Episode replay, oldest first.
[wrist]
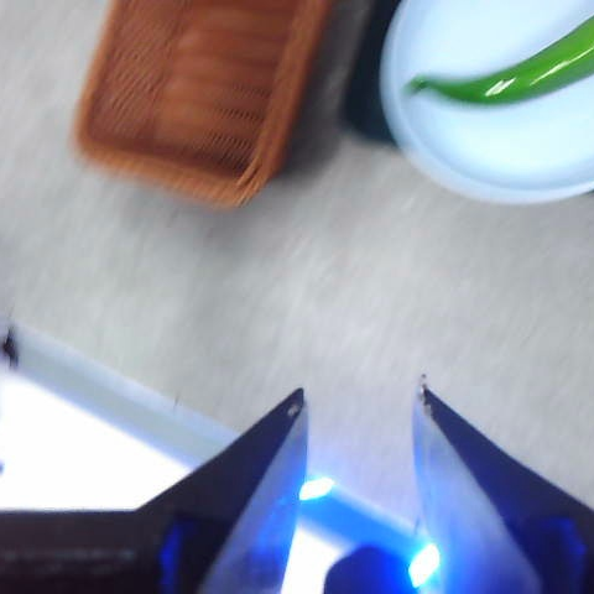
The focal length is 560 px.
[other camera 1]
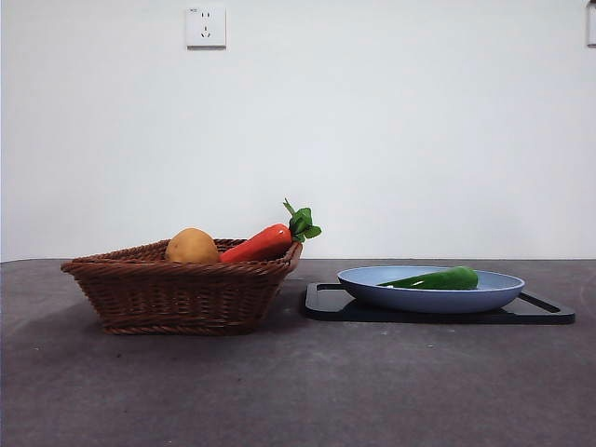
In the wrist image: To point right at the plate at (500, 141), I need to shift 9.4 cm to the right and 3.3 cm up.
